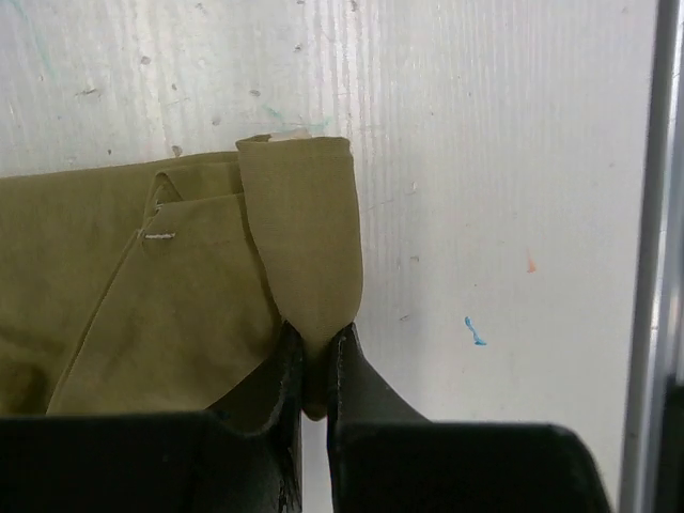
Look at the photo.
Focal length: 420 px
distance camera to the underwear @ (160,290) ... 12.9 cm.
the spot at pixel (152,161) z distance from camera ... 12.6 cm.
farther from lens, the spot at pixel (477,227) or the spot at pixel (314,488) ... The spot at pixel (477,227).
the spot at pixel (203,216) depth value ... 12.7 cm.
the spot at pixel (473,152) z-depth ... 15.5 cm.
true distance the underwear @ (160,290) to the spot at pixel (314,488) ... 9.3 cm.
